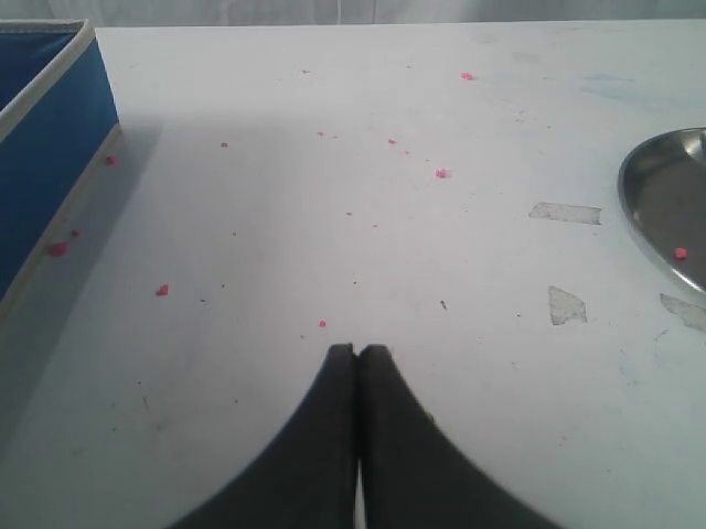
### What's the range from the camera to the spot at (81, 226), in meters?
~0.363 m

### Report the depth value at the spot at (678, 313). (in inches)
~13.0 in

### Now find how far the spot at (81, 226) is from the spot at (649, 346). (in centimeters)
~35.8 cm

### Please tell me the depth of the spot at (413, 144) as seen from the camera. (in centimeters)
~46.4 cm

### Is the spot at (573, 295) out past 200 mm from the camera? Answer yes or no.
yes

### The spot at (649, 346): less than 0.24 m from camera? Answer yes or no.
no

